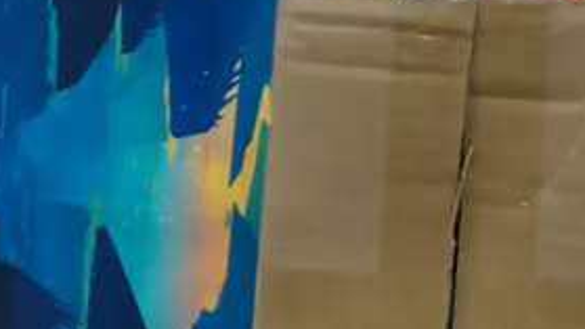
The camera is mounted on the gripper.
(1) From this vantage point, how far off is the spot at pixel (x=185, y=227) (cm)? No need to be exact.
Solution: The camera is 42 centimetres from the spot at pixel (x=185, y=227).
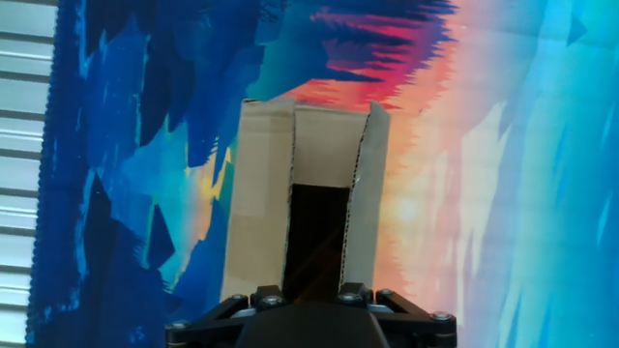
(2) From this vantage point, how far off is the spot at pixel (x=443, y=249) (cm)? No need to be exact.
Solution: The camera is 47 centimetres from the spot at pixel (x=443, y=249).
